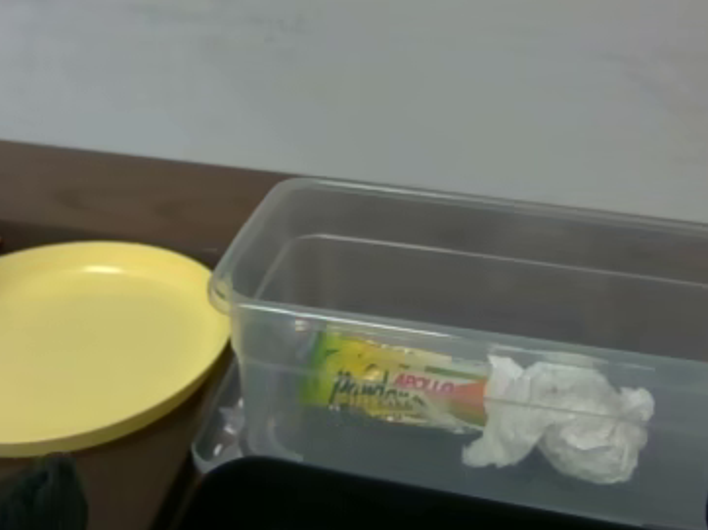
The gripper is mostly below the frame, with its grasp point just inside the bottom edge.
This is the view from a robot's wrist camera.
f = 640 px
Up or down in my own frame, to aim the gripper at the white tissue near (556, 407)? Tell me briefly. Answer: It's down in the gripper's frame.
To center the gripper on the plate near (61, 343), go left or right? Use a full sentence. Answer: To reach the plate near (61, 343), the hand has to go left.
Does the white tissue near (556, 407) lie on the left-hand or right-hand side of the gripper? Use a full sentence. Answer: Measured against the claw, the white tissue near (556, 407) lies right.
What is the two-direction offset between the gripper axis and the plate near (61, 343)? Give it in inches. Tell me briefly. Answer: It's 7.4 inches left and 4.6 inches down.
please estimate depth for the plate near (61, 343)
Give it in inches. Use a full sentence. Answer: In this image, the depth of the plate near (61, 343) is roughly 14.5 inches.
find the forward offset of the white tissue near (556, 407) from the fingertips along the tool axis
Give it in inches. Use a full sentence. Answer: Moving straight along its axis, the tool tip reaches the level of the white tissue near (556, 407) after 5.6 inches.
